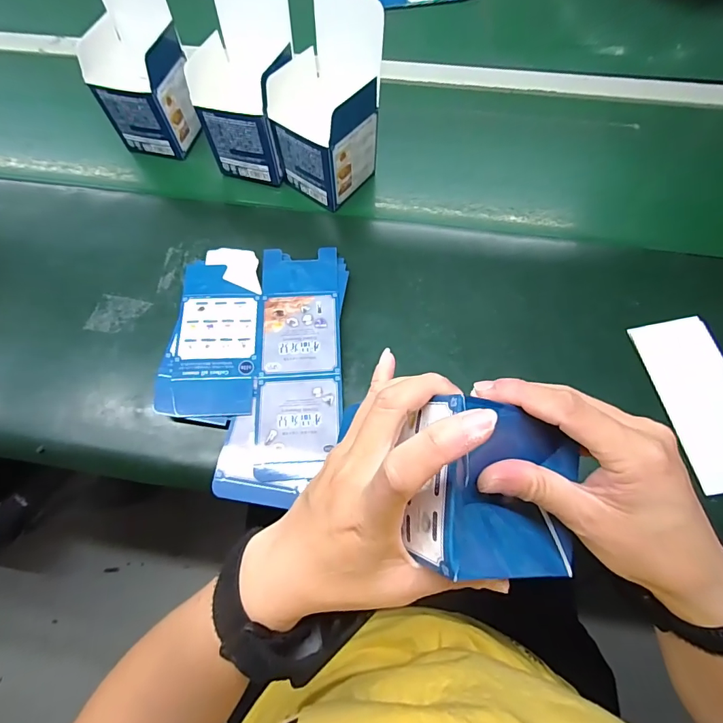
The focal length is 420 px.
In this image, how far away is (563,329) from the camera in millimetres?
437

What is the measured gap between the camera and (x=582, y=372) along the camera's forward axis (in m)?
0.42

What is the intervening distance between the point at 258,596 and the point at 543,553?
0.488 ft

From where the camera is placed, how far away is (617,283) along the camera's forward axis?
1.452 ft

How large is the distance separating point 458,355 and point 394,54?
0.48 meters

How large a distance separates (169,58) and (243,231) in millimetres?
202

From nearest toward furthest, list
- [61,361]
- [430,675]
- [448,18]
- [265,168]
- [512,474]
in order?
1. [512,474]
2. [430,675]
3. [61,361]
4. [265,168]
5. [448,18]

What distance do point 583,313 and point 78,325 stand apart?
52.7 cm

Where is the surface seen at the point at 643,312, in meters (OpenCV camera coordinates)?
(0.286, -0.051, 0.427)

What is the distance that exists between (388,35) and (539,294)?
465 millimetres

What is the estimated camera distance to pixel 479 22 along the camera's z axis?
59.0 cm

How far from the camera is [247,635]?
21.8 centimetres

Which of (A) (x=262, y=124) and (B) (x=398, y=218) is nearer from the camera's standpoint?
(A) (x=262, y=124)

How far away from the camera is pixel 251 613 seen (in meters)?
0.22

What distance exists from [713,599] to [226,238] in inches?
19.11

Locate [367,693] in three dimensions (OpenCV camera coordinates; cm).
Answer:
(0.4, 20.5, 27.6)

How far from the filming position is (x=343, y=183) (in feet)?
1.51

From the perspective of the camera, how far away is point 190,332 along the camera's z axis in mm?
411

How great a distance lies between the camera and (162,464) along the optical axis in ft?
1.27

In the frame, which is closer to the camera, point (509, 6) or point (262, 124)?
point (262, 124)

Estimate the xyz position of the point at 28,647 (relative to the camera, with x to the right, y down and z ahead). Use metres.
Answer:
(-0.748, 0.637, 0.980)

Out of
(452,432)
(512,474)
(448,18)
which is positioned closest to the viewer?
(452,432)

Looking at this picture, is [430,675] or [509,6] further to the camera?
[509,6]
